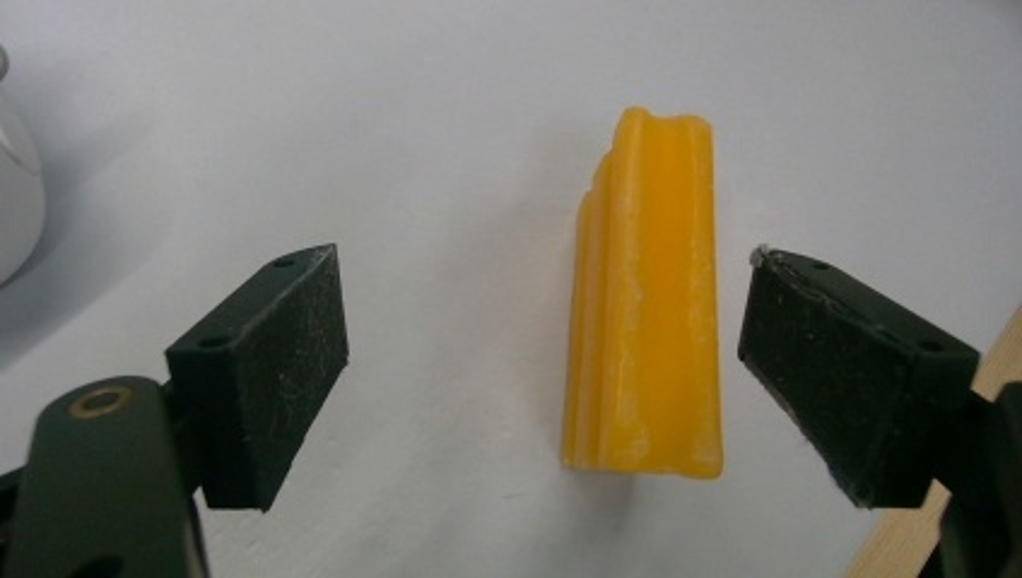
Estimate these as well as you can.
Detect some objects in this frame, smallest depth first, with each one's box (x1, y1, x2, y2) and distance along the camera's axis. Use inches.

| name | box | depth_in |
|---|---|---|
| yellow plastic block | [562, 108, 723, 479] | 5.3 |
| white round object | [0, 94, 46, 284] | 6.7 |
| wooden strip | [846, 306, 1022, 578] | 7.4 |

